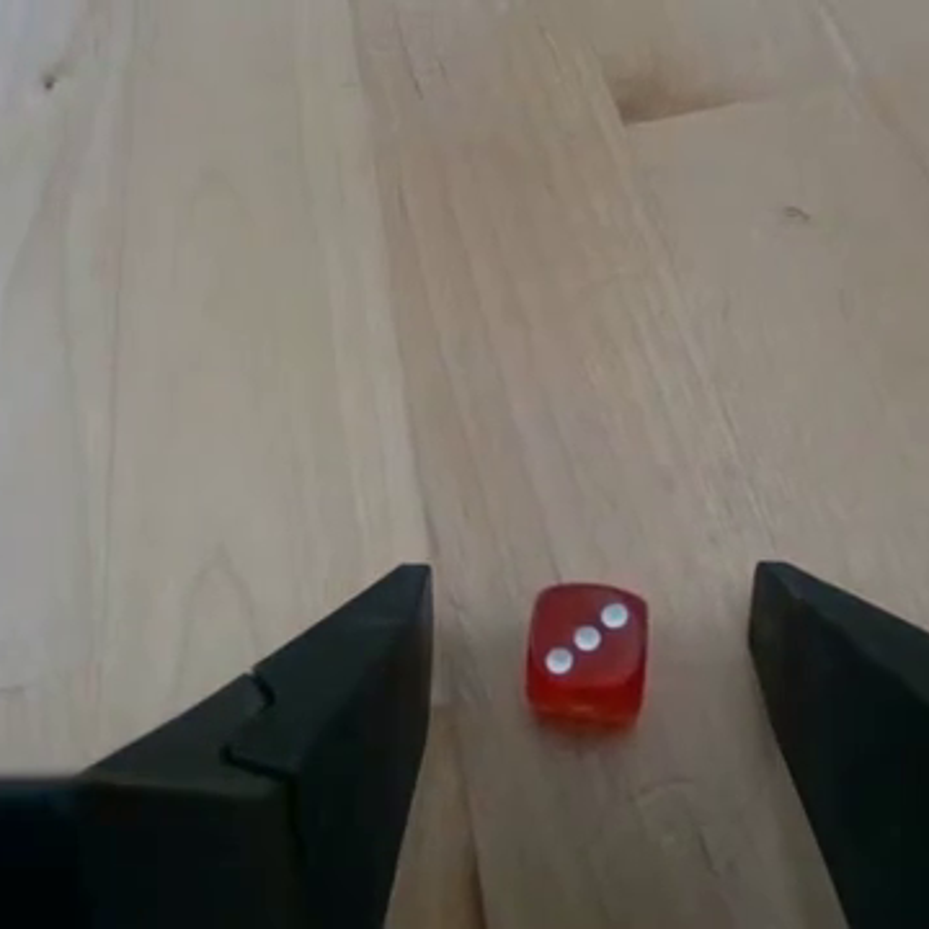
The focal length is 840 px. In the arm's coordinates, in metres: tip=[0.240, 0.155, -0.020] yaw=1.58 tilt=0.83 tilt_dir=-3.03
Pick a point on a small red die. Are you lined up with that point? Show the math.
Small red die: at (587, 651)
Spot straight below the gripper: (607, 600)
Gap right in the picture: about -0.002 m
Gap up in the picture: about -0.008 m
Picture right, in the arm's axes = (cos(yaw), sin(yaw)) = (cos(1.58), sin(1.58)) = (-0.009, 1.000)
Picture up, in the arm's axes = (-sin(yaw), cos(yaw)) = (-1.000, -0.009)
Move = gap right * picture right + gap up * picture up = -0.002 * (-0.009, 1.000) + (-0.008) * (-1.000, -0.009) = (0.008, -0.002) m
Target = tip + move = (0.240, 0.155) + (0.008, -0.002) = (0.248, 0.153) m
Length of the move = sqrt(0.008^2 + (-0.002)^2) = 0.008 m
Lined up (within 0.02 m)? 0.008 < 0.02, so yes
